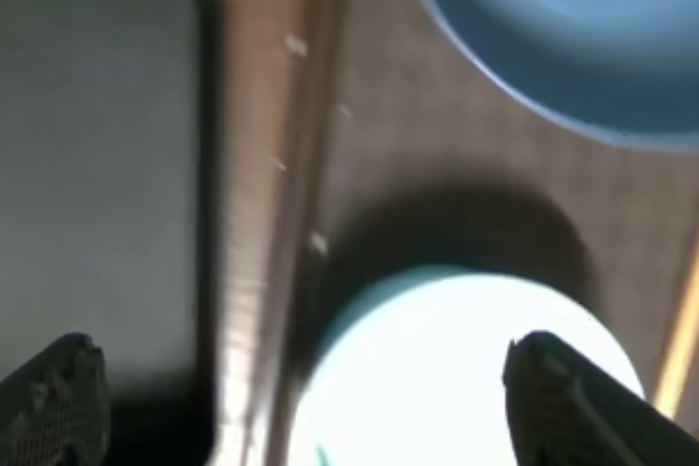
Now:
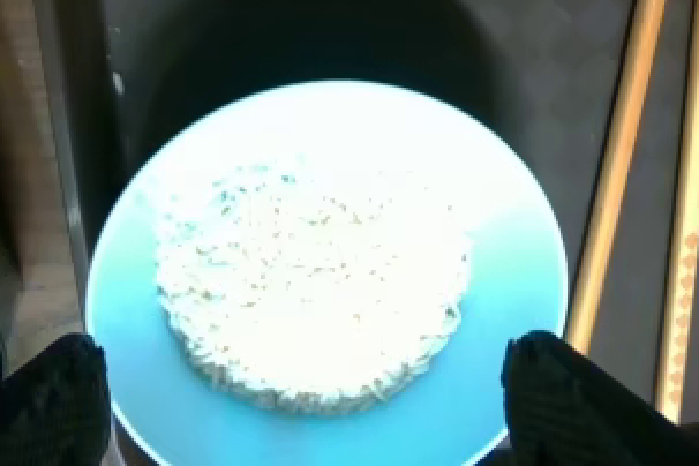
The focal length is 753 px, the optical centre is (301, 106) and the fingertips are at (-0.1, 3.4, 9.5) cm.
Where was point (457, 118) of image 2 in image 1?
[562, 302]
